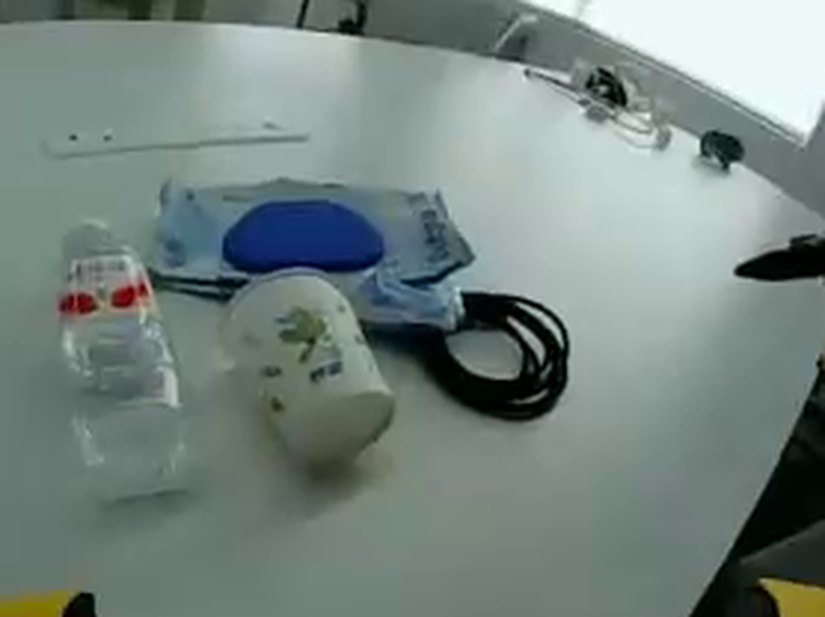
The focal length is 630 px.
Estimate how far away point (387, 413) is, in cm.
29.1
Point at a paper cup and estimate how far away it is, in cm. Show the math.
Location: (292, 330)
Opposite edges: (265, 279), (352, 454)
Size in the image = sqrt((352 - 265)^2 + (454 - 279)^2) = 195 px
True size ≈ 9.7 cm
Depth = focal length * true size / size in the image = 630 * 9.7 / 195 = 31.3 cm
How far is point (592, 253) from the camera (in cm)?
65.0
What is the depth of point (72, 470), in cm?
24.5
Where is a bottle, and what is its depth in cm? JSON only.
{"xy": [120, 360], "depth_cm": 24.7}
